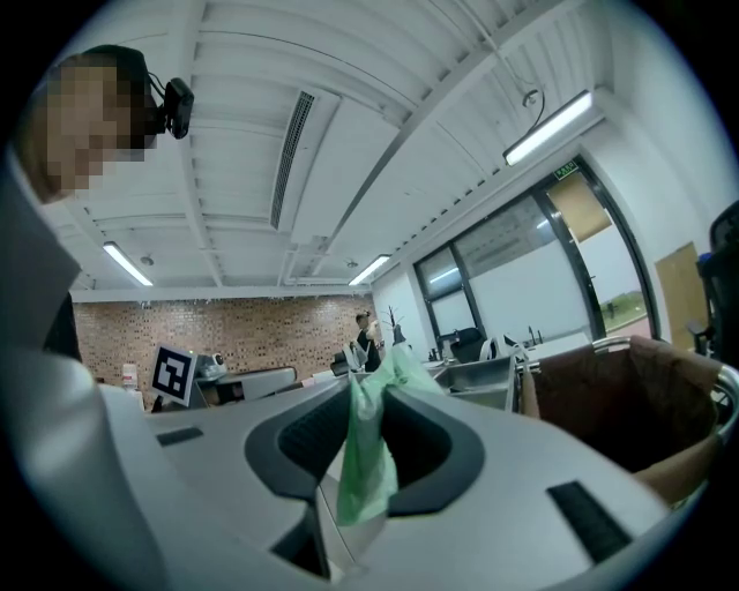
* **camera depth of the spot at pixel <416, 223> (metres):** 3.0
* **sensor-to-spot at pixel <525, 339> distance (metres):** 2.1
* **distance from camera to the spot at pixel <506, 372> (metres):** 0.4
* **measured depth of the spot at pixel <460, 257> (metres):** 3.0
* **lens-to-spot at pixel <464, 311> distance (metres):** 3.0
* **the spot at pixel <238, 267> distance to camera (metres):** 2.8
